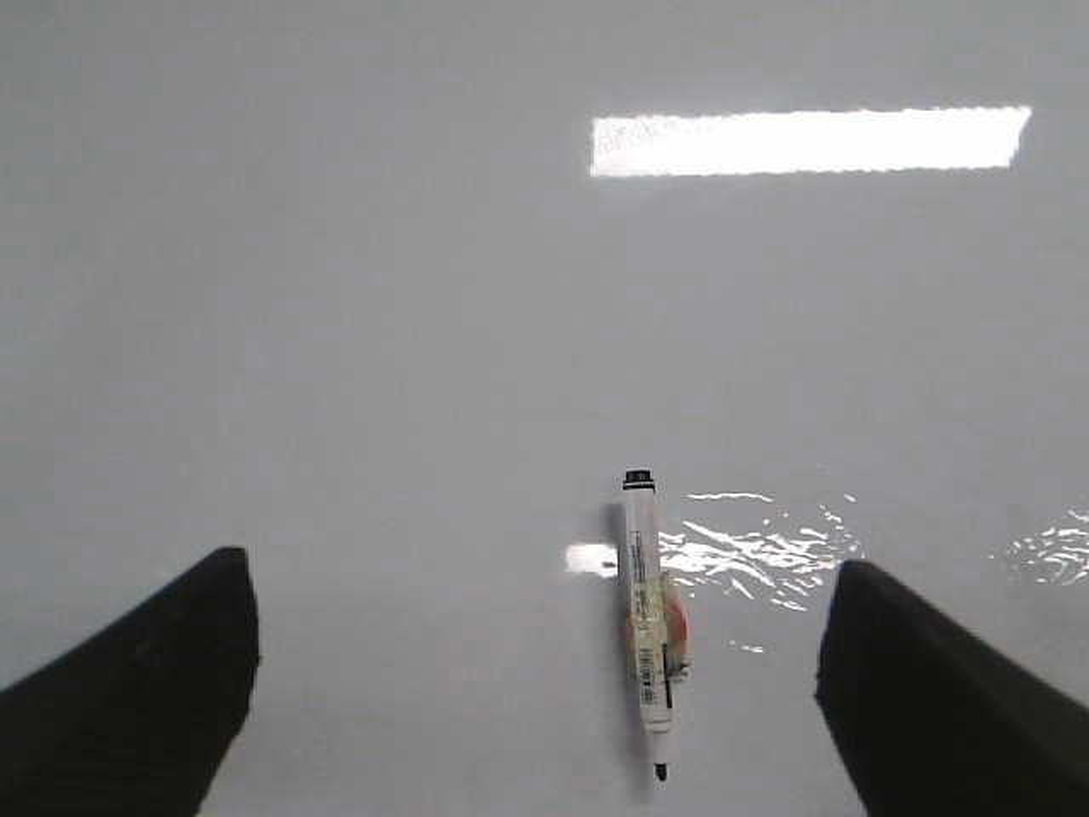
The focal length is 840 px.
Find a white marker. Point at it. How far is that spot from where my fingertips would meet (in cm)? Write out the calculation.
Where the fingertips would meet: at (542, 613), depth ~ 11.6 cm
White marker: at (640, 562), depth ~ 39.4 cm
Ahead = object depth - fingertip depth = 39.4 - 11.6 = 27.8 cm
Right of the fingertips ~ 4.5 cm
Down from the fingertips ~ 5.5 cm
Distance = sqrt(ahead**2 + right**2 + down**2) = sqrt(27.8**2 + 4.5**2 + 5.5**2) = 28.7 cm
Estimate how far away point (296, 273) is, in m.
0.452
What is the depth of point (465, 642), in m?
0.405
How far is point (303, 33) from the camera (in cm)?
49.0
